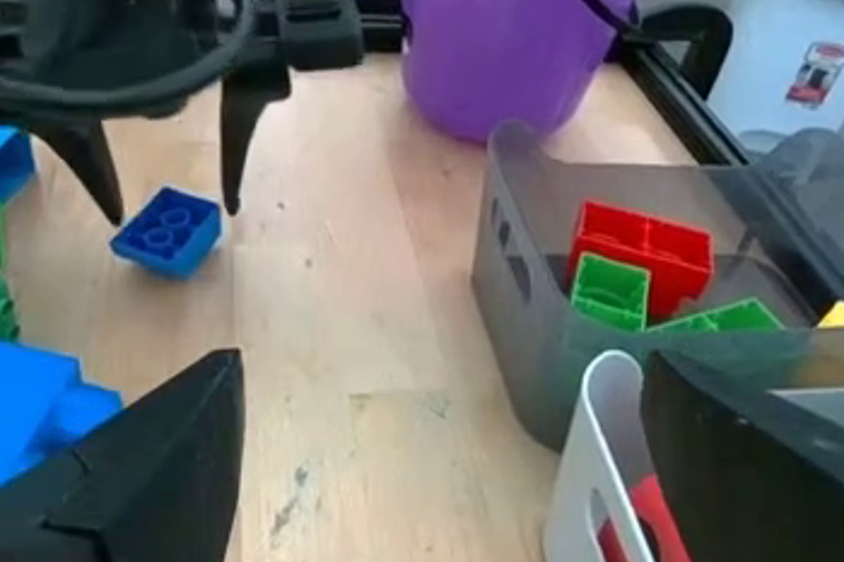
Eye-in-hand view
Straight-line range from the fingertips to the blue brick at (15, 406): 209 mm.
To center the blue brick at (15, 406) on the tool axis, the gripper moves 133 mm left and 88 mm down.
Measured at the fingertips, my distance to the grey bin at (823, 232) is 362 mm.
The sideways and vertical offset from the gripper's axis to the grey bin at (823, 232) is 217 mm right and 75 mm down.
